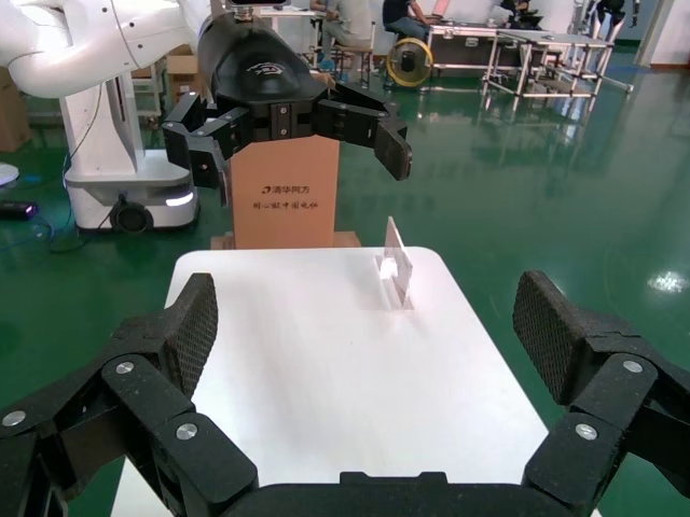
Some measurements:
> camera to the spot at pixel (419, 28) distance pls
492.6 cm.
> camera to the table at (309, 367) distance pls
78.1 cm.
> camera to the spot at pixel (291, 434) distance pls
66.9 cm.
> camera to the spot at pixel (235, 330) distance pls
85.8 cm.
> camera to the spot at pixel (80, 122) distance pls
231.1 cm.
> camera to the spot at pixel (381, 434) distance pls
67.0 cm.
